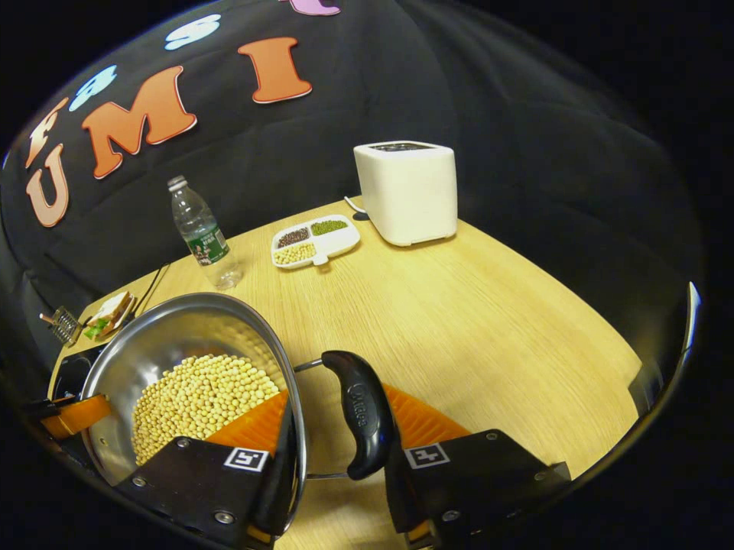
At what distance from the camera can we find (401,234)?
0.341 meters

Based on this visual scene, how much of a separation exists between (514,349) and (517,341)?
11 mm

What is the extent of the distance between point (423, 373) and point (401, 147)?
339mm

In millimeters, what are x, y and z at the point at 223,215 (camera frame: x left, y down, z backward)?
(378, -188, -558)

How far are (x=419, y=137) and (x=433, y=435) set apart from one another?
0.790 metres

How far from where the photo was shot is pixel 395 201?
30.8cm

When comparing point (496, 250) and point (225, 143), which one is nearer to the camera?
point (496, 250)

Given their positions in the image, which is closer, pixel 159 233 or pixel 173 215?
pixel 173 215

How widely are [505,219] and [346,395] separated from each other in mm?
848

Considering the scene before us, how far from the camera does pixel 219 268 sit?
33.9 cm

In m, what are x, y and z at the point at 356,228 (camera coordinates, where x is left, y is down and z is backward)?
(0.018, -0.100, -0.450)

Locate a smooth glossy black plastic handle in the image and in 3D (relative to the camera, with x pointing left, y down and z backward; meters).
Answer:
(358, 412), at (0.002, 0.067, -0.090)

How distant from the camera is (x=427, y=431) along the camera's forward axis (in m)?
0.079

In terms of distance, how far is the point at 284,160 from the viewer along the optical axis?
1.806ft

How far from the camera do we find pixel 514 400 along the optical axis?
15.5 cm

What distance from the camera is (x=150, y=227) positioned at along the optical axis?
46.4 cm

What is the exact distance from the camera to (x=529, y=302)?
0.796 ft

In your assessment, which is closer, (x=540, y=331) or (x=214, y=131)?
(x=540, y=331)
